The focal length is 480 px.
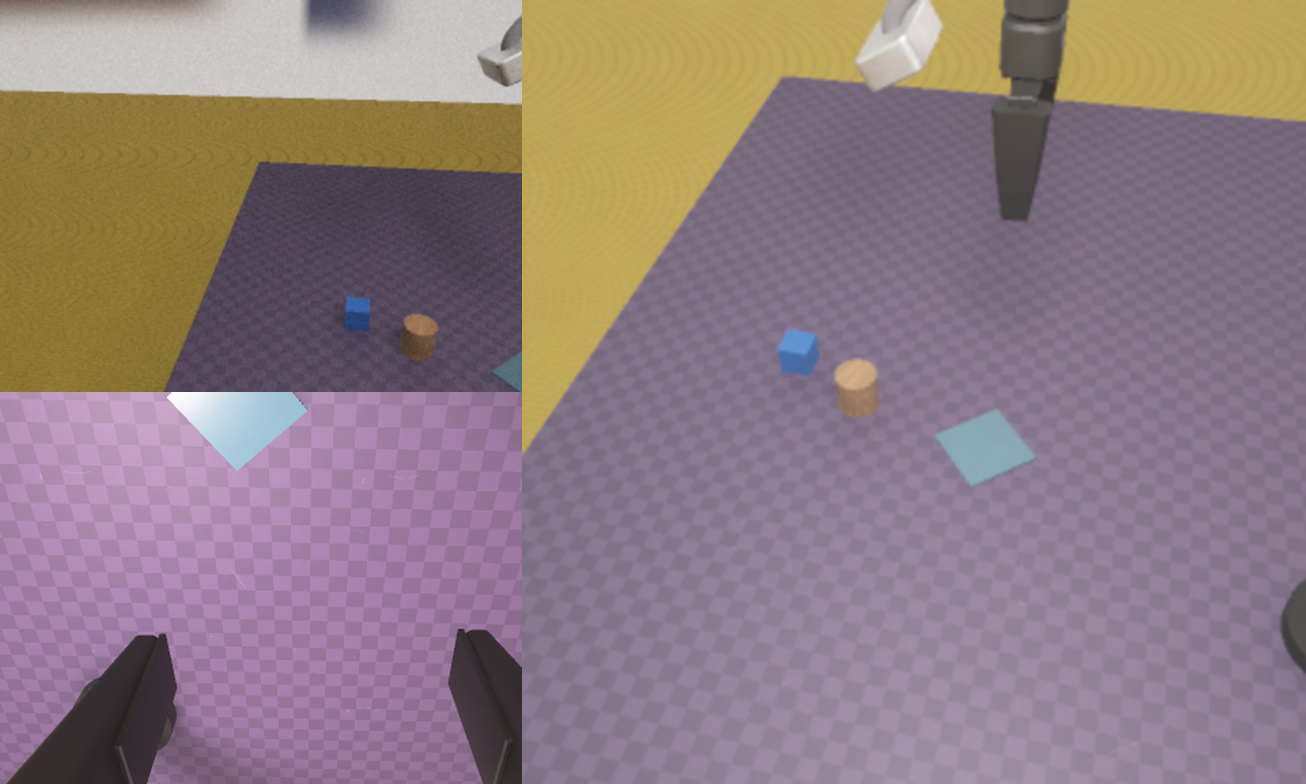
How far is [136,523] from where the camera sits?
35.9cm

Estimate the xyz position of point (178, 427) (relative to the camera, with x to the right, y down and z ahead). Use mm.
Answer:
(-54, -107, 315)

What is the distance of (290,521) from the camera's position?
0.344 meters

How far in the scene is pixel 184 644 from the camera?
42.0cm

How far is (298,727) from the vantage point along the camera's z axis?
1.521ft

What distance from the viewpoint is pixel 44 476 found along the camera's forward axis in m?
0.347

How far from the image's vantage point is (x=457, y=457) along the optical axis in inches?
11.94

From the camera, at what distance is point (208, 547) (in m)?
0.364

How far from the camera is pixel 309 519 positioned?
34.1 cm

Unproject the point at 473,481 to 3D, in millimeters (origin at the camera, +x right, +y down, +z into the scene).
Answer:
(146, -73, 311)

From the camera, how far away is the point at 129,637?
0.422 meters

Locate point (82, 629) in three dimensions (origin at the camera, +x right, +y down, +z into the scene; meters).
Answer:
(-0.148, 0.034, 0.422)
